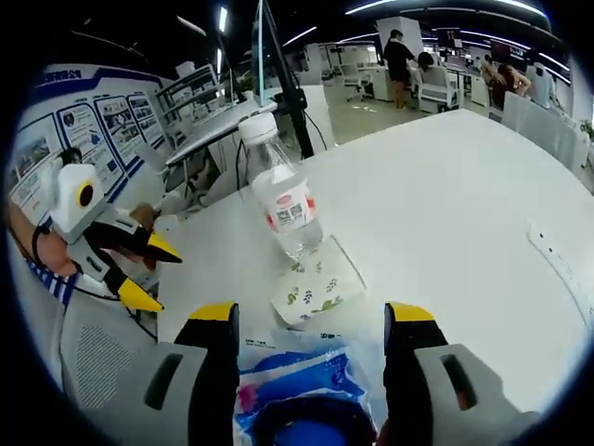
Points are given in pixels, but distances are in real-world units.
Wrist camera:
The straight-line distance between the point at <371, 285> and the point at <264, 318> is 12.6 cm.
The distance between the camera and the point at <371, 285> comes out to 20.0 cm.
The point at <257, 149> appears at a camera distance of 15.5 cm.
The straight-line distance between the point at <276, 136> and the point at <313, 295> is 13.8 cm.
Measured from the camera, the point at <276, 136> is 15.6 cm away.
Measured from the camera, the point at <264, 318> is 20.0 cm away.
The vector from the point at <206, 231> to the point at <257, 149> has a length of 25.5 cm.
